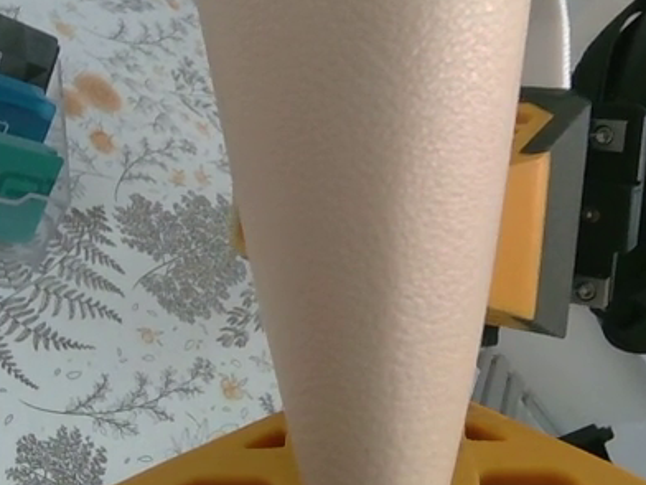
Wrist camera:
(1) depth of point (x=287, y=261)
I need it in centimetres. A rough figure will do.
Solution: 5 centimetres
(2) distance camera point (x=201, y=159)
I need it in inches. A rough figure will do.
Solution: 23 inches
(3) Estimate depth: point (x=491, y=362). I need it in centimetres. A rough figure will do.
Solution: 78 centimetres
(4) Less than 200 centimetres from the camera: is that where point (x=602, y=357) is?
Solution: yes
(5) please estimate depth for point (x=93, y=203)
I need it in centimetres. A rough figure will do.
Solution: 45 centimetres
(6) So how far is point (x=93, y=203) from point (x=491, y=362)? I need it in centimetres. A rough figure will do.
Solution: 52 centimetres
